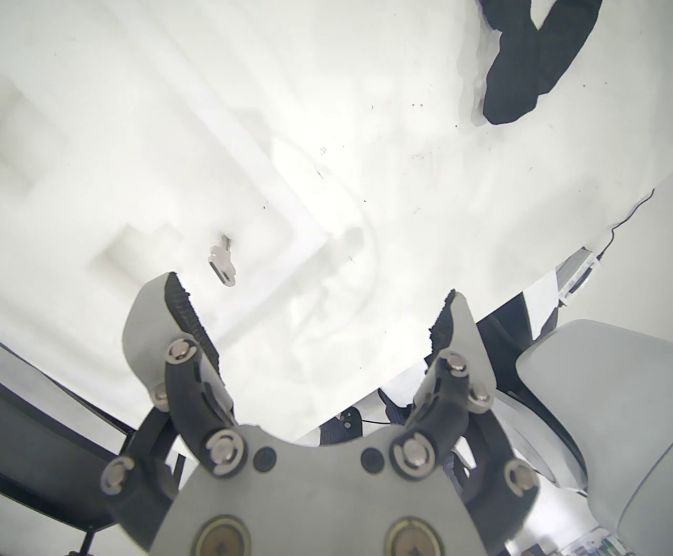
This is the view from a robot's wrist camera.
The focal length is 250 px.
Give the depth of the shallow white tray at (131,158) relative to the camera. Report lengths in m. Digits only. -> 0.13
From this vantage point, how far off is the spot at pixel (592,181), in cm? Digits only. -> 24
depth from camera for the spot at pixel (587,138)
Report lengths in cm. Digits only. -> 22
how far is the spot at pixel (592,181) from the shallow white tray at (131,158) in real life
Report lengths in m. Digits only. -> 0.40
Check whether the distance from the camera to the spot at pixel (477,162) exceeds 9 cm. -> Yes.
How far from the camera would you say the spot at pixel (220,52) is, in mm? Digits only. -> 145
